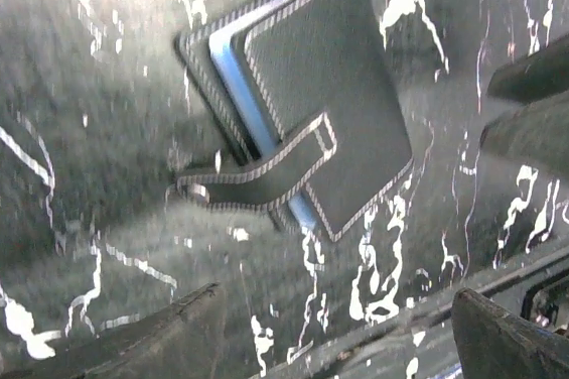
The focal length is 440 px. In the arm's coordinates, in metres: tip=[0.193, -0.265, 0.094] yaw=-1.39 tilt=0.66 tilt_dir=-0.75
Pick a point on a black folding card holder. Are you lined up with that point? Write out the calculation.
Black folding card holder: at (308, 51)
Going straight down, the gripper lands at: (249, 210)
Error right in the image ~ 0.025 m
Error up in the image ~ 0.071 m
Image right, in the arm's axes = (cos(yaw), sin(yaw)) = (cos(-1.39), sin(-1.39)) = (0.180, -0.984)
Image up, in the arm's axes = (-sin(yaw), cos(yaw)) = (0.984, 0.180)
Move = error right * image right + error up * image up = 0.025 * (0.180, -0.984) + 0.071 * (0.984, 0.180) = (0.074, -0.012) m
New position = tip + move = (0.193, -0.265) + (0.074, -0.012) = (0.267, -0.277) m
Length of the move = sqrt(0.074**2 + (-0.012)**2) = 0.075 m
Lined up (within 0.02 m)? 0.075 >= 0.02, so no
